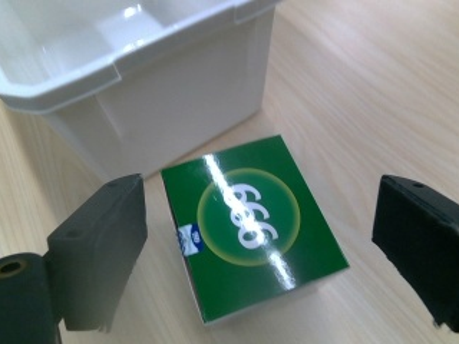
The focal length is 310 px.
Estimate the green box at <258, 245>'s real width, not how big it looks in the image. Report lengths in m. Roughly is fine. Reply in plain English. 0.07 meters
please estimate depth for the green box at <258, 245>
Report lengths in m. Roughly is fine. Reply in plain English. 0.16 meters from the camera.
